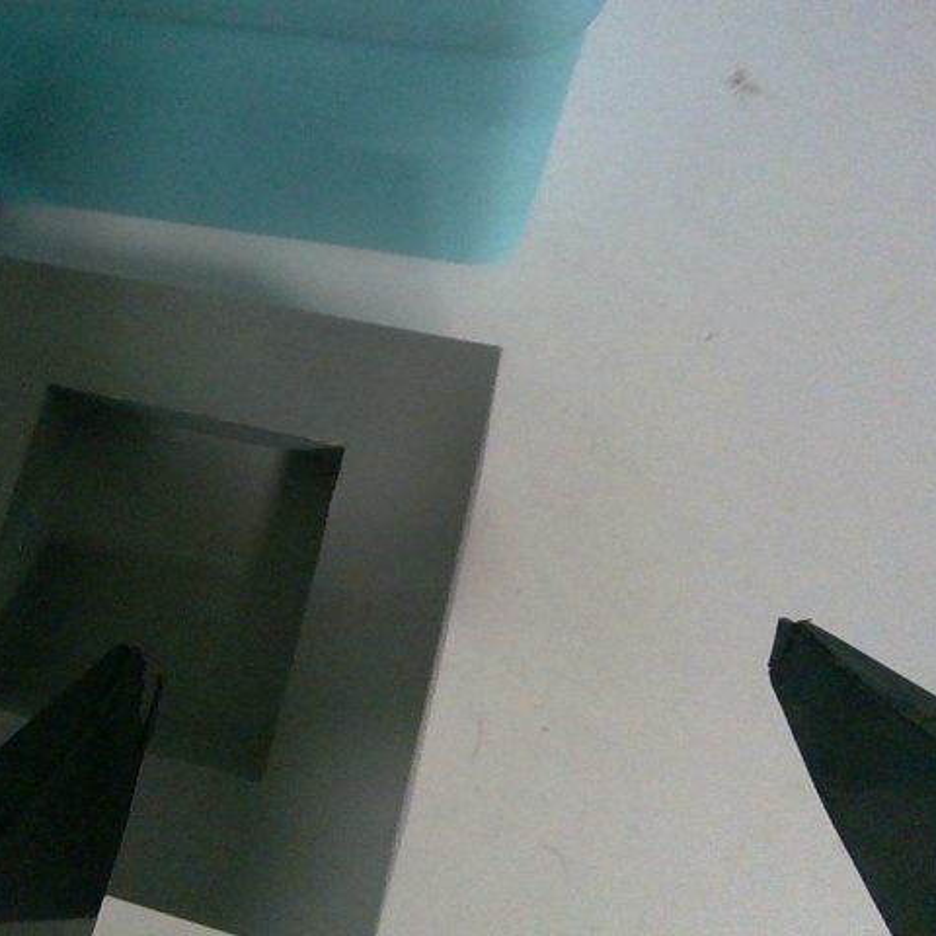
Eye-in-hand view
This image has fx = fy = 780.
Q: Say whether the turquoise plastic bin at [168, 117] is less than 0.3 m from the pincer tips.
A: Yes
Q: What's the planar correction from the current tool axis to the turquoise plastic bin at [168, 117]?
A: Left by 0.048 m, up by 0.054 m
